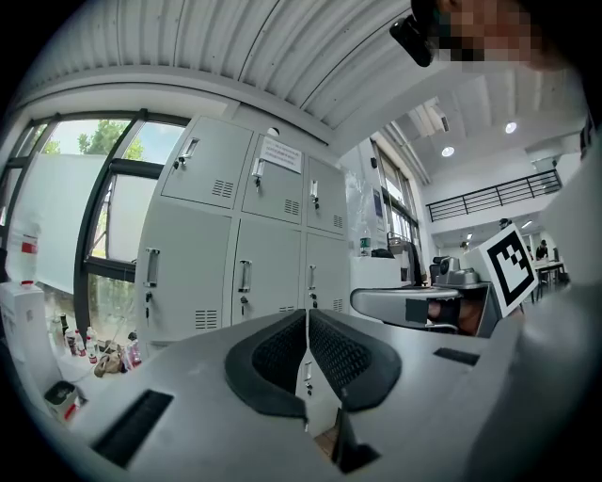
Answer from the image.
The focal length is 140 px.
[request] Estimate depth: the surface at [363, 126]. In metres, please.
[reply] About 1.226m from the camera.
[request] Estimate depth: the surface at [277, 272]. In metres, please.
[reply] About 0.530m from the camera.
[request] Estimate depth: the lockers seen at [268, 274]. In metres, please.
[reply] About 0.511m from the camera.
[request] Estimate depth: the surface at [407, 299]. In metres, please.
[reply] About 0.102m from the camera.
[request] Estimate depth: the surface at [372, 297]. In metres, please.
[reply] About 0.123m from the camera.
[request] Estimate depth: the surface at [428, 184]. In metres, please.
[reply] About 4.554m from the camera.
